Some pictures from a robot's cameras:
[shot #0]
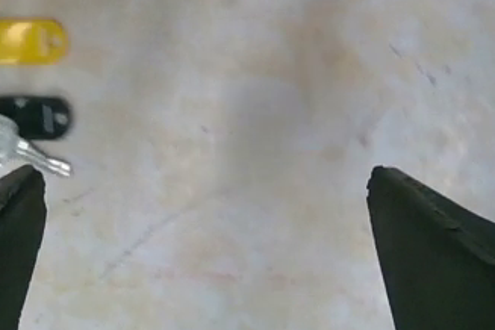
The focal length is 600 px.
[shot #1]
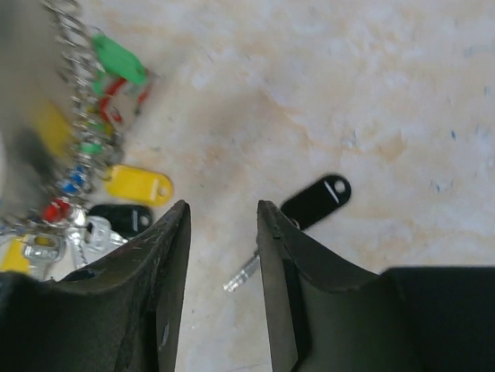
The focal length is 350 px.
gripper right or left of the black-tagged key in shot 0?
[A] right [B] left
A
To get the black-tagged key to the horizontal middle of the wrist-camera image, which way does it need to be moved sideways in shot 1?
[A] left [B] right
A
